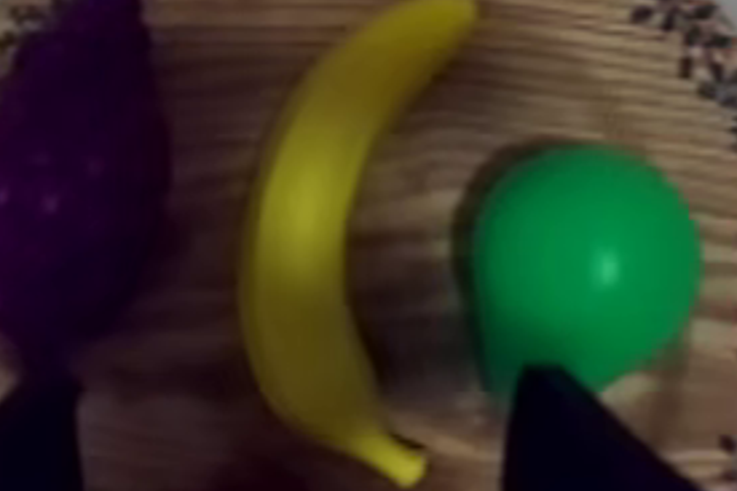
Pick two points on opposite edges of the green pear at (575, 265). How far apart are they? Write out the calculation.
Real size: about 6.6 cm
Edge pixels: (465, 278), (700, 252)
Size in pixels = sqrt((700 - 465)^2 + (278 - 252)^2) = 236 px
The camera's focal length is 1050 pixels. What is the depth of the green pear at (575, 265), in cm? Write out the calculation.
Distance from the camera = focal length * real size / size in pixels = 1050 * 6.6 / 236 = 29.4 cm
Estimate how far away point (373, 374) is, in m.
0.321
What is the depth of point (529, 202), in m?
0.274
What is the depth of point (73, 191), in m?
0.283
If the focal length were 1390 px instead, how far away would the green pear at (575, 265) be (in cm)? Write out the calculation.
Distance from the camera = focal length * real size / size in pixels = 1390 * 6.6 / 236 = 38.9 cm
